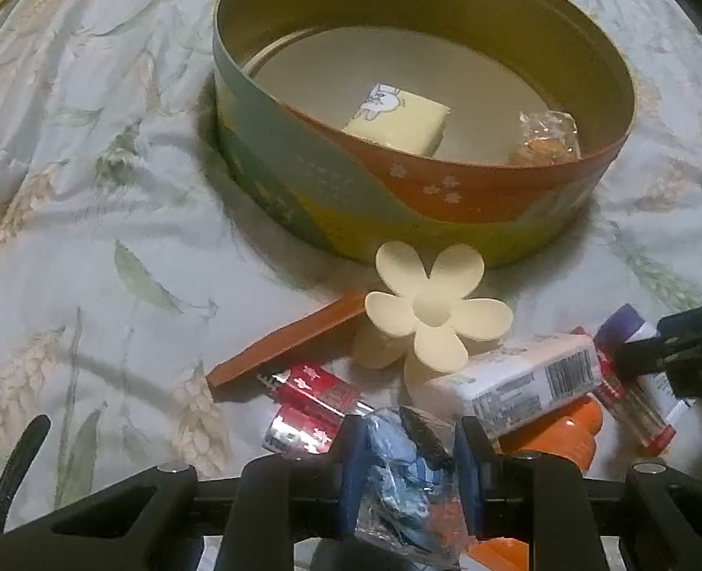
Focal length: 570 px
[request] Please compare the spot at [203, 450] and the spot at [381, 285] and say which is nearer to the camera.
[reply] The spot at [203, 450].
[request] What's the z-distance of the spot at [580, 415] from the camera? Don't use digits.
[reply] Two hundred fifty-seven millimetres.
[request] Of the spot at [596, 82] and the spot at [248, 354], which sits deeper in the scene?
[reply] The spot at [596, 82].
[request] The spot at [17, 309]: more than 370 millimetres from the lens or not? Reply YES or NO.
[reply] NO.
